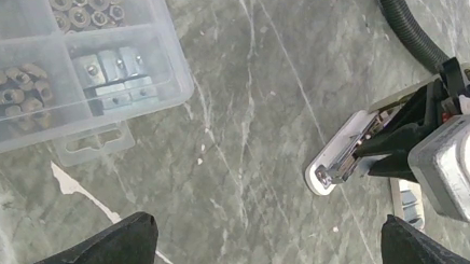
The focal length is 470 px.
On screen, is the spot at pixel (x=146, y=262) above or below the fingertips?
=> Below
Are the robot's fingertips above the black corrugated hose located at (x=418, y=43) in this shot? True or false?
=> False
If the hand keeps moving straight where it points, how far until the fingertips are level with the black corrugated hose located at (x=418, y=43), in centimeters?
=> 35.5 cm
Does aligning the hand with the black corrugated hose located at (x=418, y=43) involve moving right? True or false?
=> True
